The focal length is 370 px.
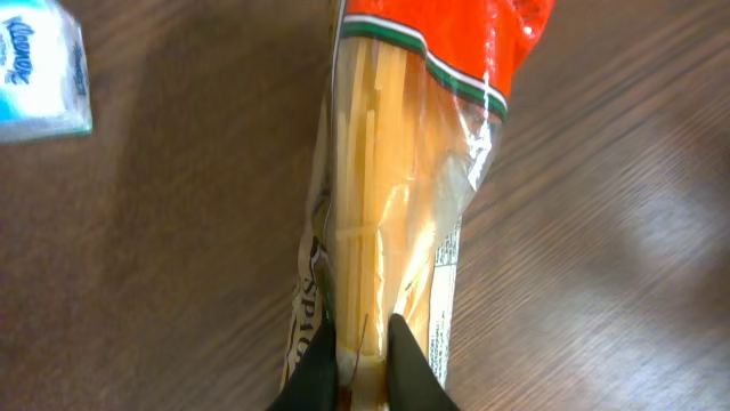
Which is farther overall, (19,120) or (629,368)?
(629,368)

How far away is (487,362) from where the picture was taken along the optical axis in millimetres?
172

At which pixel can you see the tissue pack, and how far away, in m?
(41, 69), 0.150 m

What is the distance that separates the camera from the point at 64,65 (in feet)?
0.510

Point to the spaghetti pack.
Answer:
[388,195]

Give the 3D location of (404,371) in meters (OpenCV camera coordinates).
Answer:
(0.007, 0.030, 0.066)

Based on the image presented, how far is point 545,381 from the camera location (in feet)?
0.568

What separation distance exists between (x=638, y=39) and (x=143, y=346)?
0.292 metres

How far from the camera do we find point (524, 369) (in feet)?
0.568

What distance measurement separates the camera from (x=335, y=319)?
81mm

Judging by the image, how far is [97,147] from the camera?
0.566 feet

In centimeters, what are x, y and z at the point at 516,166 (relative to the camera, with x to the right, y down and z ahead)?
(7.5, -2.0, 18.5)

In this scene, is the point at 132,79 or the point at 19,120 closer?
the point at 19,120

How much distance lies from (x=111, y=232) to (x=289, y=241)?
8.1 cm

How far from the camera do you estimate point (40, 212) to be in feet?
0.550

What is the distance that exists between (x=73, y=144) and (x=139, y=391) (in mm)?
117

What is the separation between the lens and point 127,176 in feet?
0.565

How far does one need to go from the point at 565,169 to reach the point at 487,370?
0.106m
